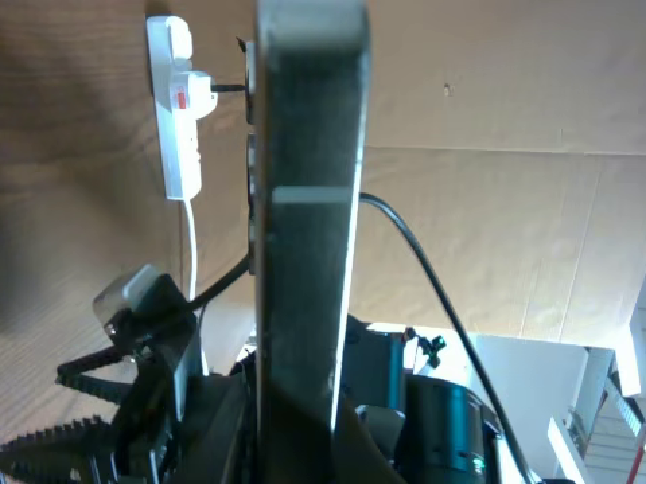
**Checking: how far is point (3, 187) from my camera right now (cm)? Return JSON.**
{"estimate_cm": 29.5}

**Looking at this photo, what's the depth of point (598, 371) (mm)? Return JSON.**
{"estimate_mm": 3510}

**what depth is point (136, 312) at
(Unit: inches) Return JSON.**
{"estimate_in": 9.2}

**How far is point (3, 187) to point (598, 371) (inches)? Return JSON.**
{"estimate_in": 162.5}

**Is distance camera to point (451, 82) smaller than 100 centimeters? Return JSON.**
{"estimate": true}

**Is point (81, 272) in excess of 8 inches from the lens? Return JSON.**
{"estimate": true}

